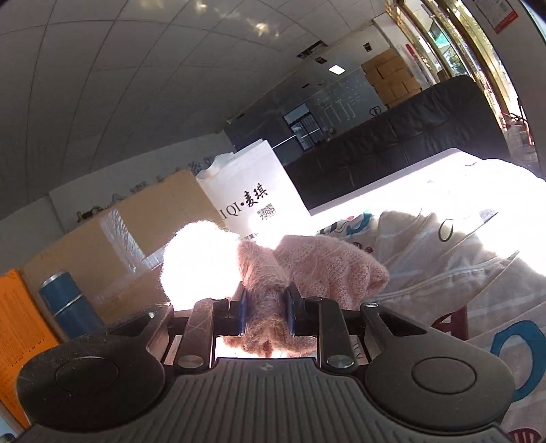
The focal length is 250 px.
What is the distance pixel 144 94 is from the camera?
2655mm

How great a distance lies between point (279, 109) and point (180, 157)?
257.4 cm

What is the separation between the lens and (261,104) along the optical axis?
553.6cm

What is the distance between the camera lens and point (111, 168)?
3.85m

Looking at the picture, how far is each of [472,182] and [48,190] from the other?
14.913 feet

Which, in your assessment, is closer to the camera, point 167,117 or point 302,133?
point 167,117

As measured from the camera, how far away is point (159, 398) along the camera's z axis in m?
0.04

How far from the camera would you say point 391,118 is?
1.25 m

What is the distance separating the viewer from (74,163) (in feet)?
9.56

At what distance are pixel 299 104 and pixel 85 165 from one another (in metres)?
4.75

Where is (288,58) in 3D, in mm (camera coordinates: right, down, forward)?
(412, -3007, 3809)

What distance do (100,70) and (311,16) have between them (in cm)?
282.1

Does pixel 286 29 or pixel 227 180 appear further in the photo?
pixel 286 29

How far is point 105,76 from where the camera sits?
5.998 ft

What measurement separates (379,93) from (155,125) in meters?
3.52

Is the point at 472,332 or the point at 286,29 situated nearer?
the point at 472,332

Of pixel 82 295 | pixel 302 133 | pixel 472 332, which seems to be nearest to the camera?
pixel 472 332

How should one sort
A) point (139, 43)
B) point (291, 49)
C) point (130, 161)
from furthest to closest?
point (130, 161), point (291, 49), point (139, 43)

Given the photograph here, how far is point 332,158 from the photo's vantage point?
157.7 centimetres

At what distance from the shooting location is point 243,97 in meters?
4.70

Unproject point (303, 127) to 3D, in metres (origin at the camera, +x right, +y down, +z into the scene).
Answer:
(0.925, -2.395, 5.760)

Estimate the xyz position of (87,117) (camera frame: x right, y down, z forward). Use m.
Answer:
(-2.067, -1.277, 2.245)

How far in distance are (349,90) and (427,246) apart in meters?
6.03
